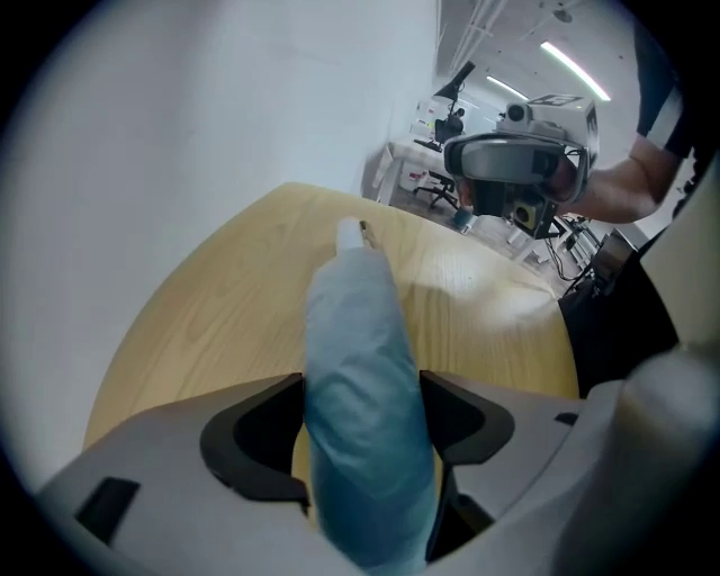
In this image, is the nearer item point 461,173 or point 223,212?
point 461,173

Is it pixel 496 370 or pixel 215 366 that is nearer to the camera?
pixel 215 366

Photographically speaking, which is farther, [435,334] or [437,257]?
[437,257]

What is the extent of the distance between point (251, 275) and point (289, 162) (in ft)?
0.857

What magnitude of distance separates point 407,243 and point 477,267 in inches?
4.71

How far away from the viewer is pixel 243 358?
120mm

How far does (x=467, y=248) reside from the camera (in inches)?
10.28

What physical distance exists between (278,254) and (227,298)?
0.075m

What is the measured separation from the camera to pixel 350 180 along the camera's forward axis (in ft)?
1.933

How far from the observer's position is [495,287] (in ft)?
0.709

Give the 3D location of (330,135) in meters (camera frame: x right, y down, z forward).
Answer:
(-0.073, -0.395, 0.348)

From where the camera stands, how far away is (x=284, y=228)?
218 mm

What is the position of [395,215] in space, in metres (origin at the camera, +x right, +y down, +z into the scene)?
(0.065, -0.129, 0.283)

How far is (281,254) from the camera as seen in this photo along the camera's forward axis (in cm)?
19.0

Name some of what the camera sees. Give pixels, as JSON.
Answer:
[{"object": "umbrella", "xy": [358, 338]}]

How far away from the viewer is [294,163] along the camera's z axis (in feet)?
0.956

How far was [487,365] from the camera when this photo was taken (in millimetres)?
138

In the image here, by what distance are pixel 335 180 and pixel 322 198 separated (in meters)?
0.282
